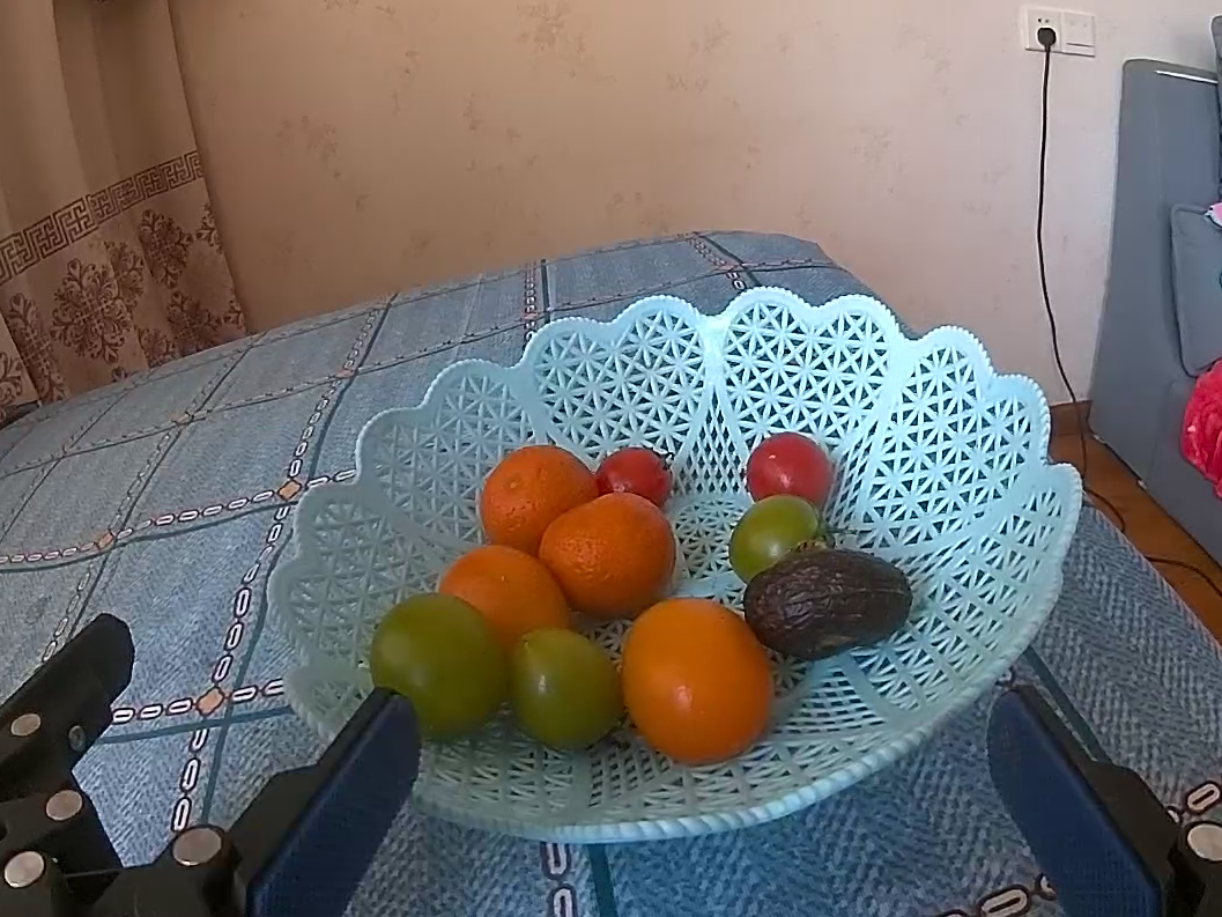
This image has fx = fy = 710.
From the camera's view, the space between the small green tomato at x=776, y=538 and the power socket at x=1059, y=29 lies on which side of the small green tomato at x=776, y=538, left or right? right
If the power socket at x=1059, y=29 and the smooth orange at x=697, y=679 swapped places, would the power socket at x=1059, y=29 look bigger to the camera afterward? yes
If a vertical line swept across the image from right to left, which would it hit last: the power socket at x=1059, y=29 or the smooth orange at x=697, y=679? the smooth orange
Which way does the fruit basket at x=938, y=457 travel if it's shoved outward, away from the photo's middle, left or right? right
